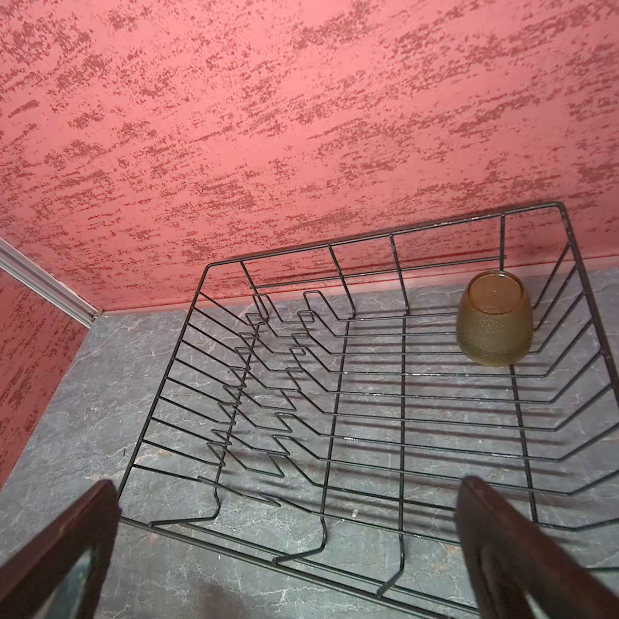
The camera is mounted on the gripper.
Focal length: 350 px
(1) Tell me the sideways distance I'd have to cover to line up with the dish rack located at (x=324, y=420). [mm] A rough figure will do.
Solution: 58 mm right.
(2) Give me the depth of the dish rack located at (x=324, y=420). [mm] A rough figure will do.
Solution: 445 mm.
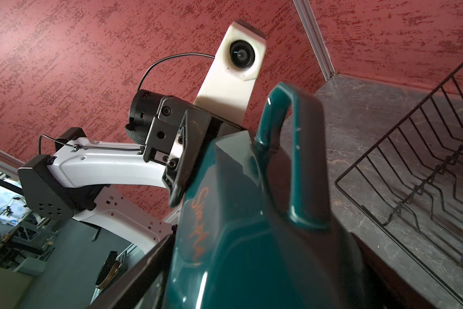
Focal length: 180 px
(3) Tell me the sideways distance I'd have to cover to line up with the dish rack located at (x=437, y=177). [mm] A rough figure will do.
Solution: 345 mm right.
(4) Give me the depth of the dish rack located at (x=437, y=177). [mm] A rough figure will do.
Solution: 347 mm.
